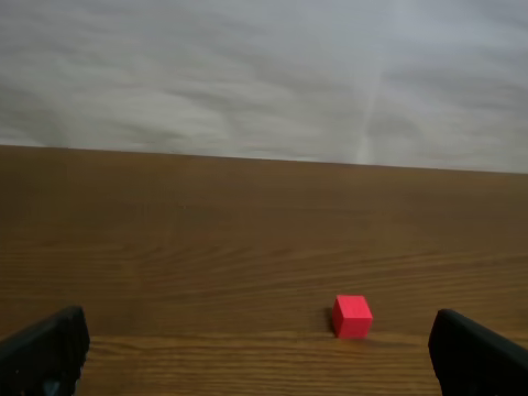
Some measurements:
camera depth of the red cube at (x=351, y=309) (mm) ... 311
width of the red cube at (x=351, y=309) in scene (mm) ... 34
